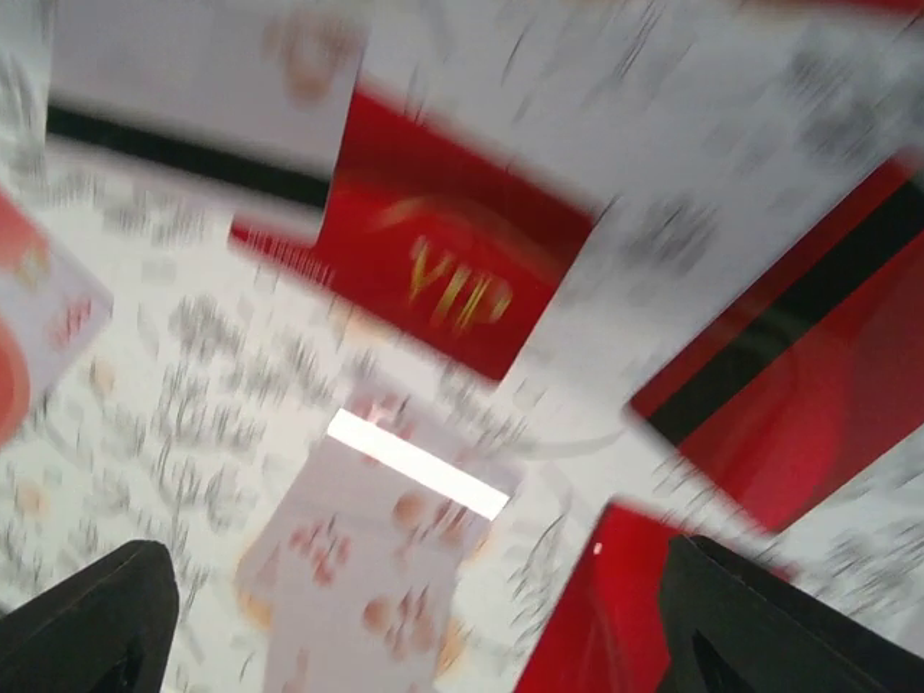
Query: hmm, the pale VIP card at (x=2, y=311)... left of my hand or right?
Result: Left.
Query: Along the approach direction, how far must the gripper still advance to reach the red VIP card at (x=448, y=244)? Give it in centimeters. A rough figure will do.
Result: 9 cm.
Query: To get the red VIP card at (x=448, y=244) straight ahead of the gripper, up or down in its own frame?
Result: Up.
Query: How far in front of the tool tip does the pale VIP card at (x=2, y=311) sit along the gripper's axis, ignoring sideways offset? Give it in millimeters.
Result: 103 mm.
